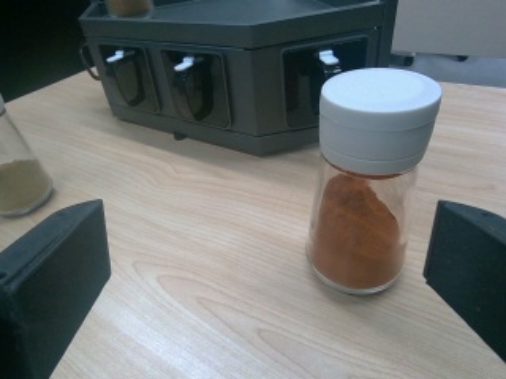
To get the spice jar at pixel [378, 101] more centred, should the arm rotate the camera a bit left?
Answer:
No.
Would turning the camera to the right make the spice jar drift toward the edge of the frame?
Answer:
No.
